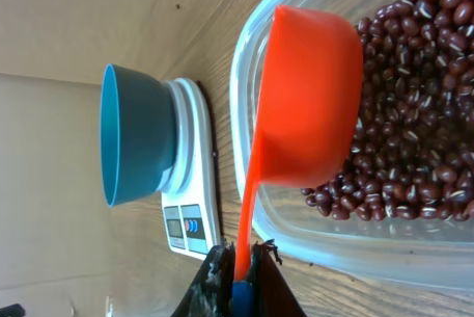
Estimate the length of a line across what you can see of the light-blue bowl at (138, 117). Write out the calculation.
Actual size ~ 13.6 cm
Edges: (137, 72), (137, 197)
Apparent size = 197 - 72 = 125 px
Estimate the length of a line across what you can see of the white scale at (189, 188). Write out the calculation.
Actual size ~ 21.2 cm
Edges: (179, 78), (193, 256)
Apparent size = sqrt((193 - 179)**2 + (256 - 78)**2) = 179 px
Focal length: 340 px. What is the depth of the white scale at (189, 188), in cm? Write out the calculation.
Distance = focal length * actual size / apparent size = 340 * 21.2 / 179 = 40.3 cm
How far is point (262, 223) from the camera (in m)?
0.16
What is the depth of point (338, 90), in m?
0.09
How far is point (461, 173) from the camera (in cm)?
12.4
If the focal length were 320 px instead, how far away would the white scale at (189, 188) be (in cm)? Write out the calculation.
Distance = focal length * actual size / apparent size = 320 * 21.2 / 179 = 37.9 cm
